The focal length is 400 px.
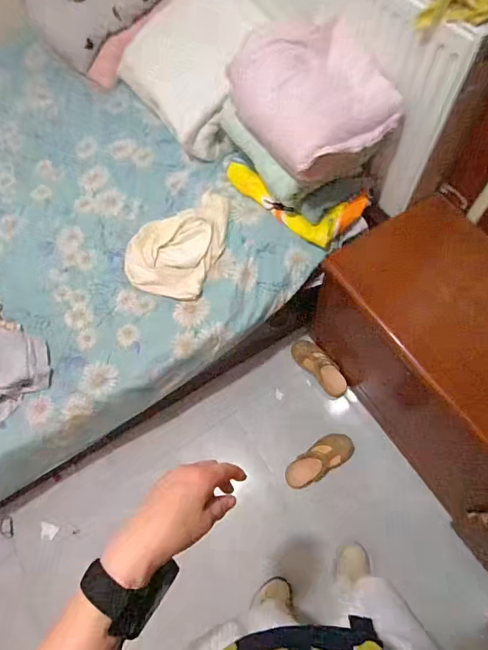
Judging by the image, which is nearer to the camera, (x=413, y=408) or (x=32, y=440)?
(x=32, y=440)

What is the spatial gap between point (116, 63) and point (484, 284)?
141.1 centimetres

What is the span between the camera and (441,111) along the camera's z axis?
85.3 cm

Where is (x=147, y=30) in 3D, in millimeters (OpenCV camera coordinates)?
(-306, -927, 1270)

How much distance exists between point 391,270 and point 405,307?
0.124m

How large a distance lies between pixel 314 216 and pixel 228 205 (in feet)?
0.807

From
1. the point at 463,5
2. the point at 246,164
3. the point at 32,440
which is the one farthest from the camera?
the point at 246,164

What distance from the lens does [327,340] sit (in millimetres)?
1434

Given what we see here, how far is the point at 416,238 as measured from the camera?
1.158 metres

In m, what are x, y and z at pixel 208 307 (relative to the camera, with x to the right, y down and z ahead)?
(-0.098, -0.047, 1.108)

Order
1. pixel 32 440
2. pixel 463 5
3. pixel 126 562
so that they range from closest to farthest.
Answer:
pixel 126 562 → pixel 463 5 → pixel 32 440

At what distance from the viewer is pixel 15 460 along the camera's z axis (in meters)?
1.046

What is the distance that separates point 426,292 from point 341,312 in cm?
28.5

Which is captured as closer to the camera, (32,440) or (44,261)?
(32,440)

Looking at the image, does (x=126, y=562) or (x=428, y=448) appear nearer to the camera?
(x=126, y=562)

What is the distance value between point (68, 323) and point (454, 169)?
1.091m

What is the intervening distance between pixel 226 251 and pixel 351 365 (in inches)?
24.36

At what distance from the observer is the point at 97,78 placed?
4.704 ft

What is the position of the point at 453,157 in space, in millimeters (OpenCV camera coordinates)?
(524, -419, 1006)

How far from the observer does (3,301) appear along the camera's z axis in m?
1.130

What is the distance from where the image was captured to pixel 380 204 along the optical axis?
115.6cm

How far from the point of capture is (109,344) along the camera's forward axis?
3.563 ft

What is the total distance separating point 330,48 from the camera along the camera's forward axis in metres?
0.917
